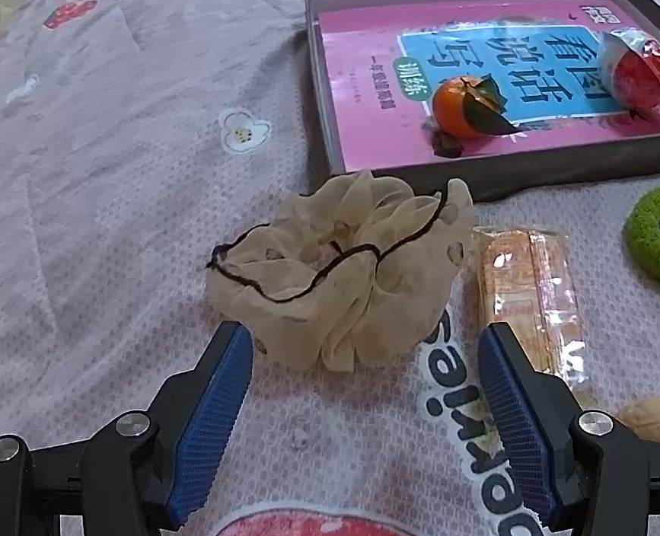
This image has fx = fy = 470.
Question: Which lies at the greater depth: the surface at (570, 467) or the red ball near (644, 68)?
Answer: The red ball near (644, 68)

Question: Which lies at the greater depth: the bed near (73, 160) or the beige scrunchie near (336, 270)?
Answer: The bed

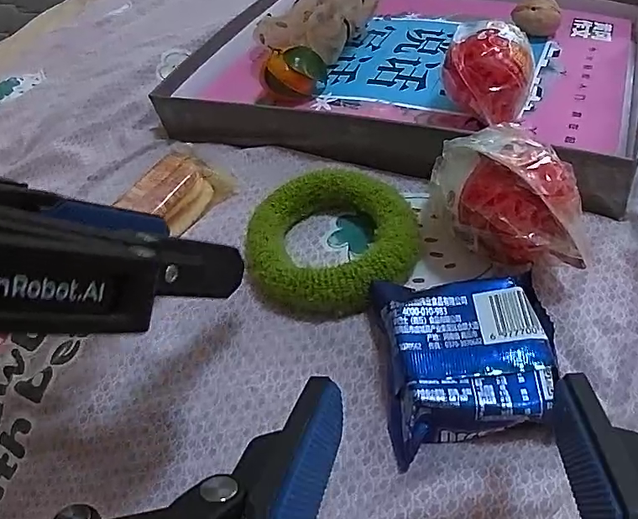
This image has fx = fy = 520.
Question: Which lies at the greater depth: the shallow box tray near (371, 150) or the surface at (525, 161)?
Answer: The shallow box tray near (371, 150)

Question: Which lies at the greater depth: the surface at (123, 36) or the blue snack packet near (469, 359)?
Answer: The surface at (123, 36)

